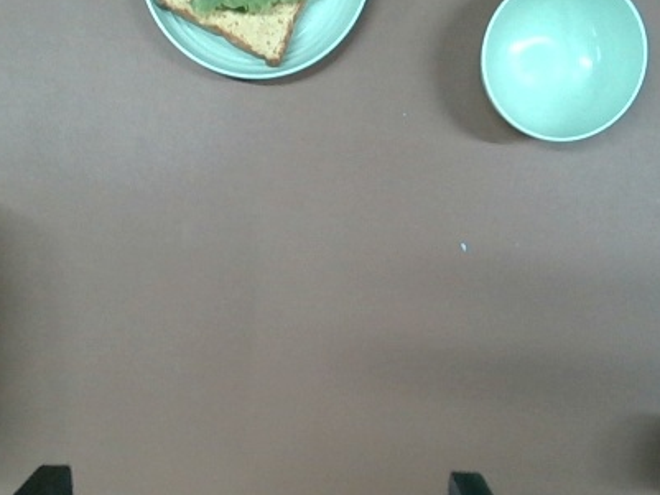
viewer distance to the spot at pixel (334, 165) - 583 mm.
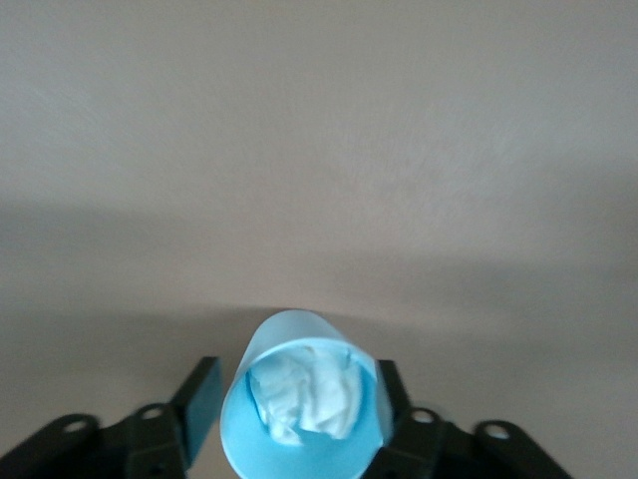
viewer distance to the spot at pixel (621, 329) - 276 mm.
